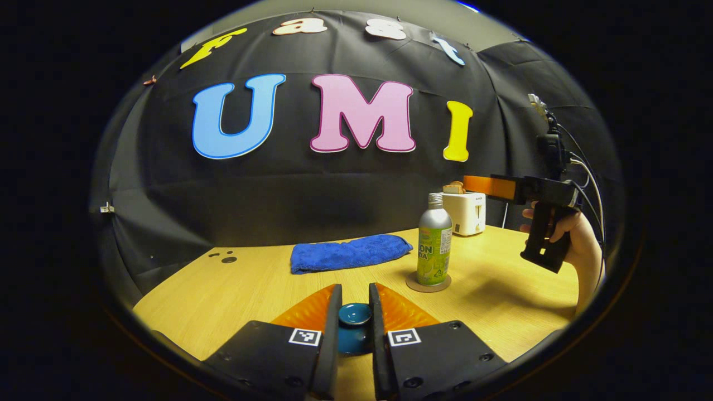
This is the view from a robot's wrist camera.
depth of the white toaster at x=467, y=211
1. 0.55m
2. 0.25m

1

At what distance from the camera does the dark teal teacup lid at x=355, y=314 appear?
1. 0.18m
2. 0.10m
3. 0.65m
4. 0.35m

2

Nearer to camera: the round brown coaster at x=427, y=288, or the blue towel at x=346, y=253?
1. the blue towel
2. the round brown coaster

2

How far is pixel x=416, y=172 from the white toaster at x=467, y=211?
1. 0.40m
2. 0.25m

2

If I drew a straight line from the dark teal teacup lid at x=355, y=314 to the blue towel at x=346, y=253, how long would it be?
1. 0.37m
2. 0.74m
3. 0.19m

1

